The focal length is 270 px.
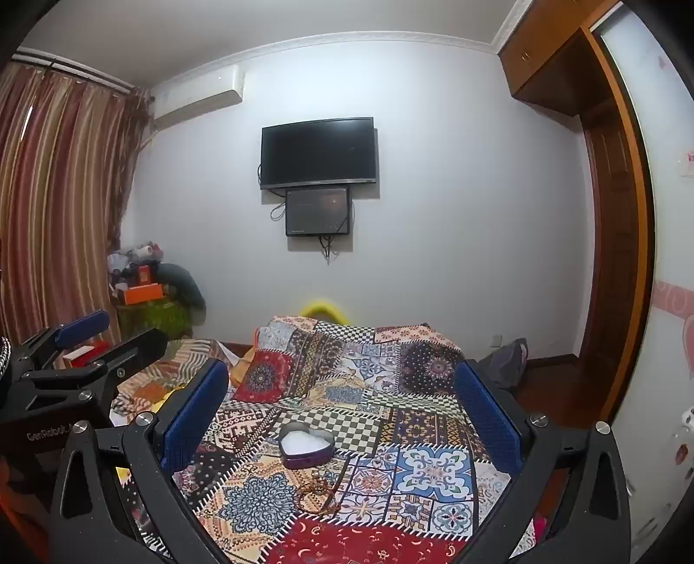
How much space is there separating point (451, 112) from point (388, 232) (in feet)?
3.195

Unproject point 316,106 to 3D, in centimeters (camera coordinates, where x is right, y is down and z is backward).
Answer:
(-14.8, -121.8, -151.2)

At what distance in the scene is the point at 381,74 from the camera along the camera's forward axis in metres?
1.405

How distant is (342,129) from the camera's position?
146.2 centimetres

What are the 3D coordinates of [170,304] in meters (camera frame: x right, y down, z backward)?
(-1.174, 0.120, -1.612)

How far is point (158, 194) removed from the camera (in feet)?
5.785

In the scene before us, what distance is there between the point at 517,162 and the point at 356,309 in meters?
1.527

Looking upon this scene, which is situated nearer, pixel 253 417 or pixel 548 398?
pixel 253 417

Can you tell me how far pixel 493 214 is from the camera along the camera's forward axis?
148.4cm

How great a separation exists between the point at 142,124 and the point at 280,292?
2.083 metres

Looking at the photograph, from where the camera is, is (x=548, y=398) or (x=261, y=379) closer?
(x=261, y=379)

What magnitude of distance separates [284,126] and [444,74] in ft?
3.930

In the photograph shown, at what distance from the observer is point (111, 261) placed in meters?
1.502

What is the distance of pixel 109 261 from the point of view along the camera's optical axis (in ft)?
4.901

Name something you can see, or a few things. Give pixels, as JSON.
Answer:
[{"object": "thin bracelet", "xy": [315, 495]}]

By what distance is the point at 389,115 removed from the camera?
1464 millimetres

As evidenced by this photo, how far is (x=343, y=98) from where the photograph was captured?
1479mm

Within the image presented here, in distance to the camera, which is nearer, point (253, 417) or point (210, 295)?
point (253, 417)
